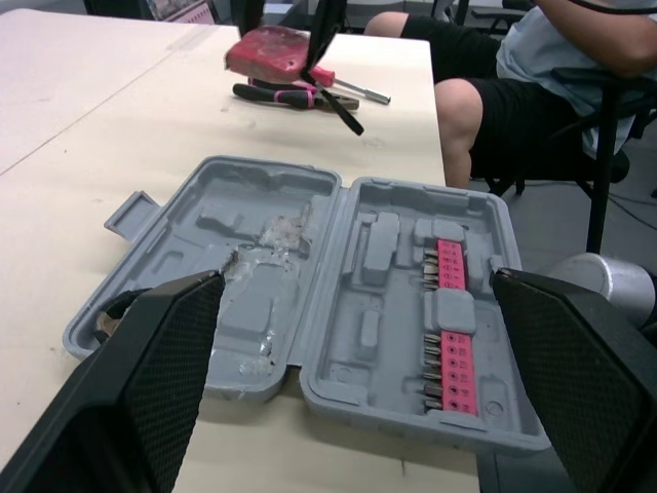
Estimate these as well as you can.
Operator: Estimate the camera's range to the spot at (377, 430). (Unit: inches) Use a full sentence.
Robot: The camera is separated from the spot at (377, 430) by 7.4 inches.
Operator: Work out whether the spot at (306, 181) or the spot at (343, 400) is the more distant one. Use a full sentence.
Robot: Depth comparison of the spot at (306, 181) and the spot at (343, 400): the farther is the spot at (306, 181).
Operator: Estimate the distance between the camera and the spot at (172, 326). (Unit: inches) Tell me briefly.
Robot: The spot at (172, 326) is at a depth of 2.8 inches.
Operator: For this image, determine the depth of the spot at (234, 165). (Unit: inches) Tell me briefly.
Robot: The spot at (234, 165) is at a depth of 13.4 inches.
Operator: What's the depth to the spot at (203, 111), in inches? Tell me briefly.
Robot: The spot at (203, 111) is at a depth of 18.1 inches.
